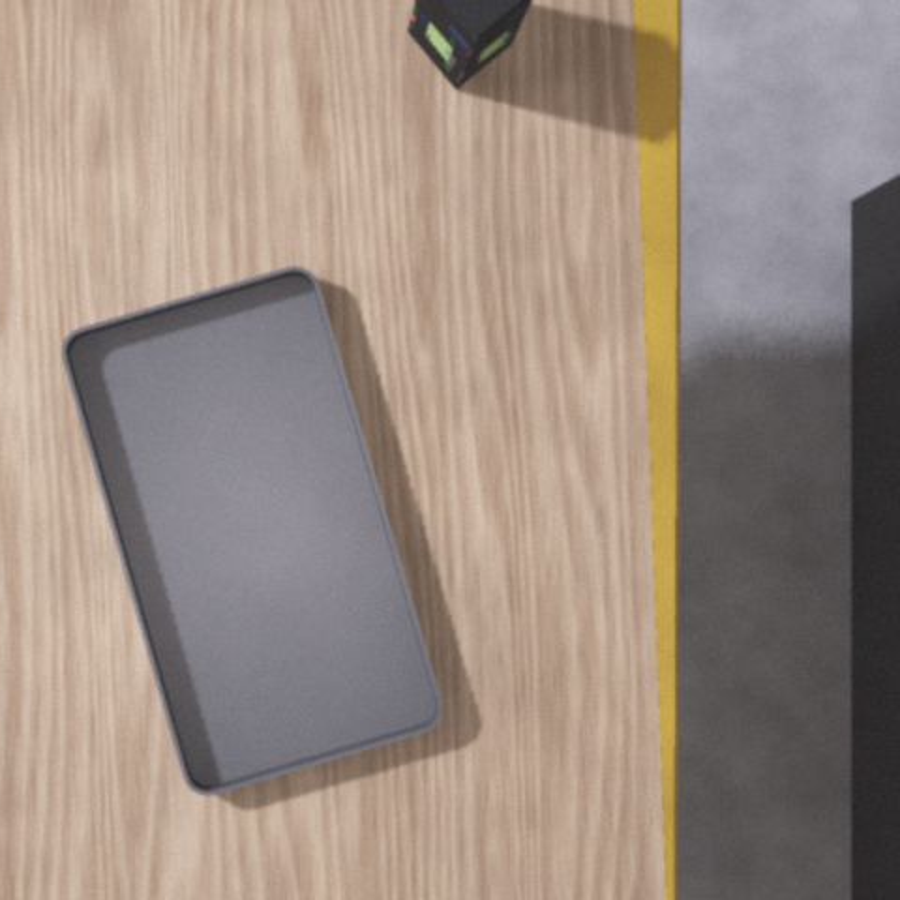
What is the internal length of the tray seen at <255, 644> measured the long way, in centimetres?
Approximately 18.0cm.
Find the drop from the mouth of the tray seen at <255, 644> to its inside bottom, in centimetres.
Approximately 1.4cm.
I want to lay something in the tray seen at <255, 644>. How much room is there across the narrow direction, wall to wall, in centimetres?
Approximately 9.8cm.
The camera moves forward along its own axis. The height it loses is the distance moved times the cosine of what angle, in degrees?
Approximately 6°.
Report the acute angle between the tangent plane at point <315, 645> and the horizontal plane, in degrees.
Approximately 0°.
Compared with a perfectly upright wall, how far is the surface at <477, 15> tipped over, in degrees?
Approximately 90°.
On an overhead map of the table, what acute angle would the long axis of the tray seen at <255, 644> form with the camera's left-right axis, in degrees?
Approximately 73°.
